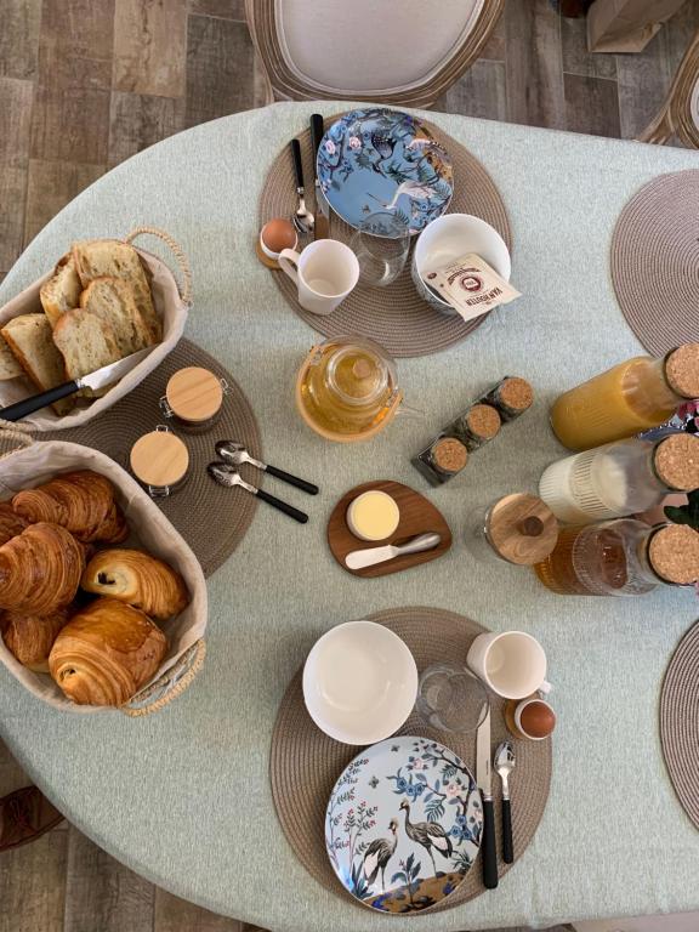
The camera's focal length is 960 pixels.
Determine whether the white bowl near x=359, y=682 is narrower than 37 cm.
Yes
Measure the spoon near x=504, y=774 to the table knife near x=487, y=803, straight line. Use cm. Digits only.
4.5
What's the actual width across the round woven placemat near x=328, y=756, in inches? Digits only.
15.0
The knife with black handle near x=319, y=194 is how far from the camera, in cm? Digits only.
136.4
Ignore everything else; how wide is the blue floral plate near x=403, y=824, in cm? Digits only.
22.3
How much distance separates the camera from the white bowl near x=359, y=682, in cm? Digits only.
123.3
